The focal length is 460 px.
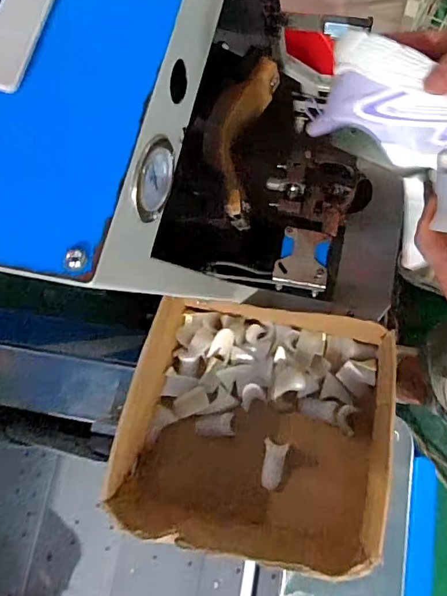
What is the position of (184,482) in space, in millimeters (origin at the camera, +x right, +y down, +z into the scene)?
(-37, 223, 735)

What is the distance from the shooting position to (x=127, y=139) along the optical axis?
0.262m

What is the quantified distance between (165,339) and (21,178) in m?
0.491

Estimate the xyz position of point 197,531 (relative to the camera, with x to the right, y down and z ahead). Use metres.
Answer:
(-0.014, 0.231, 0.604)

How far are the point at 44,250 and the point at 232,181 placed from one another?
0.298m

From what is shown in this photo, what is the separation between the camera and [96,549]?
0.810 meters

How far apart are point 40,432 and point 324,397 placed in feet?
1.318

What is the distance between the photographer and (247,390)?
69.3 cm

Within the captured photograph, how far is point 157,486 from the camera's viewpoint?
72.4cm

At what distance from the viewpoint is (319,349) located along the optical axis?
69.9 cm

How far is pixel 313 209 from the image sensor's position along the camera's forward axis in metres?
0.693

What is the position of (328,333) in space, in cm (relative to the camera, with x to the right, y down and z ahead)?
(16.3, 3.9, 70.0)

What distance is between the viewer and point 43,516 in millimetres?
821

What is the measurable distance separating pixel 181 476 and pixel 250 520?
0.366 ft

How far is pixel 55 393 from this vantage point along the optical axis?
798mm

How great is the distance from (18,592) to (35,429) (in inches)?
8.20

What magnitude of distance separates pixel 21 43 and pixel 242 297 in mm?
443

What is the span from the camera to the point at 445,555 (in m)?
1.797
